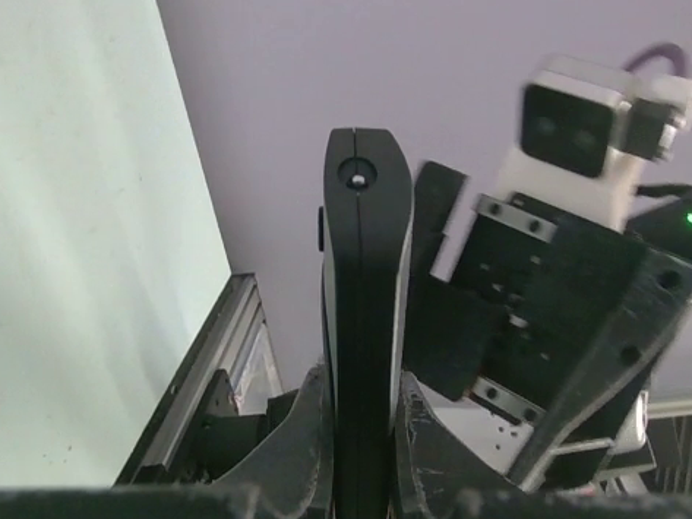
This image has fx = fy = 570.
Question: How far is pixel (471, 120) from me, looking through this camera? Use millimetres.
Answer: ~708 mm

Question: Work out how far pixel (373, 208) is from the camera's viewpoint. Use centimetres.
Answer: ~8.7 cm

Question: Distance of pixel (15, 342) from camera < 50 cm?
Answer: yes

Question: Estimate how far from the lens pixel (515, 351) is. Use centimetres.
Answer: ~25.4 cm

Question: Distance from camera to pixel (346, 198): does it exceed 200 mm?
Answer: no

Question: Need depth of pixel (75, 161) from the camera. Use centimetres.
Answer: ~42.8 cm

